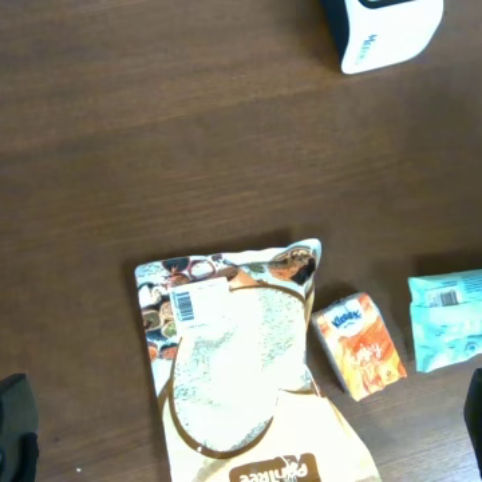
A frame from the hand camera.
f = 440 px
The snack bag at column 350, row 326, relative to the gripper: left side or right side?
a: left
b: right
Answer:
b
What's the depth to the snack bag at column 350, row 326?
a: 54.9 inches
b: 27.5 inches
c: 109.7 inches
d: 13.8 inches
Answer:
d
